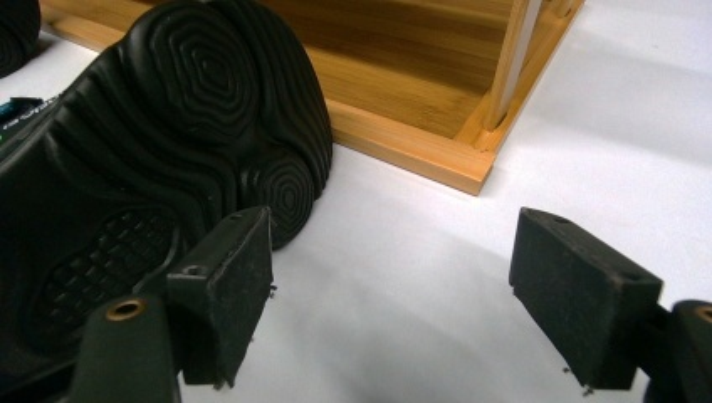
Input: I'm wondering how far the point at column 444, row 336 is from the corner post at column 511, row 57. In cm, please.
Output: 11.2 centimetres
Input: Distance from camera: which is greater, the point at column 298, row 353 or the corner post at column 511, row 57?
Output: The corner post at column 511, row 57
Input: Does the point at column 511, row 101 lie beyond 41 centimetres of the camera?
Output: No
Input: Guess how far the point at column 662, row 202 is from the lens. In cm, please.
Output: 15.2 centimetres
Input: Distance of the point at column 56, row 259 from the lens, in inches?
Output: 3.4 inches
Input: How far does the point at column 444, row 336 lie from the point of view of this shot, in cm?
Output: 12.3 centimetres
